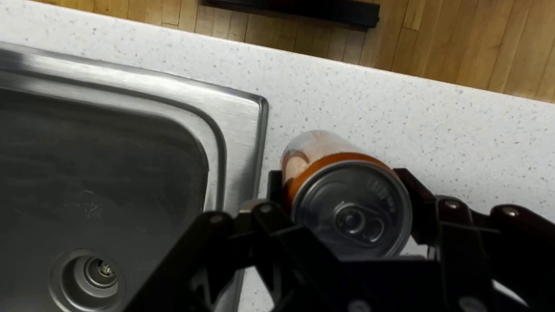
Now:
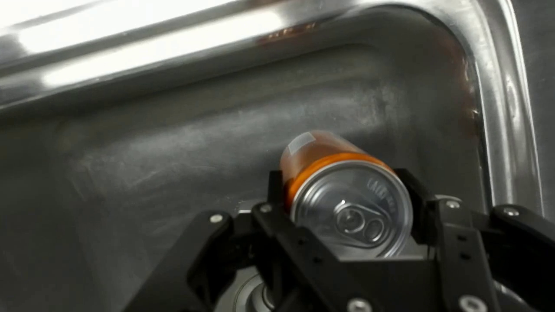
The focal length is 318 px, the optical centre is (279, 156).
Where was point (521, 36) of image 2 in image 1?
[222, 155]
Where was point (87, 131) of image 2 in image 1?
out of view
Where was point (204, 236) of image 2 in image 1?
on the gripper
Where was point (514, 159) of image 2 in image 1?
hidden
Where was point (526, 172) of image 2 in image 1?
hidden
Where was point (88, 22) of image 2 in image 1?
out of view
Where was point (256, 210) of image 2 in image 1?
on the gripper
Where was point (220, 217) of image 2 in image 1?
on the gripper
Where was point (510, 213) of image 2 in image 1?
on the gripper
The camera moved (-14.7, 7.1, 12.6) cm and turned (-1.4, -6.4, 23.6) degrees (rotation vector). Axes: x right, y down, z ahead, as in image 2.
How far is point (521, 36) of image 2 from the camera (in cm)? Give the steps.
In image 1: (222, 155)
Lens distortion: small
Corrected for the turn = (222, 155) rotated by (1.4, 6.4, -23.6) degrees = (260, 163)
Parallax in x = 260 − 521 = -261 px
Pixels from centre = 260 − 279 = -19 px
Depth = (focal length × move right − pixels from centre × move ahead) / parallax = (318 × (-14.7) − (-19) × 12.6) / (-261) = (-4674.6 − (-239.4)) / (-261) = -4435.2 / (-261) = 17.0 cm
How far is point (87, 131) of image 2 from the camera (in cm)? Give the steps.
In image 1: out of view, so can't triangulate
Depth ≈ 29.4 cm
